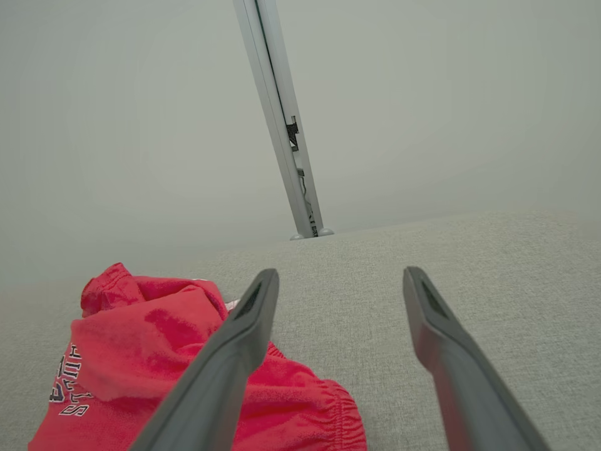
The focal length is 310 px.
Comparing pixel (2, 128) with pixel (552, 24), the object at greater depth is pixel (2, 128).
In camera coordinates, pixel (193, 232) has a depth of 30.4 in.
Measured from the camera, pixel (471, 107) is 22.7 in away.
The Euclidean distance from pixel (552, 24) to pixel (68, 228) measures 44.2 in.
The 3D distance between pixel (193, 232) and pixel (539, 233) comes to 27.4 in.
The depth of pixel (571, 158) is 23.2 in.
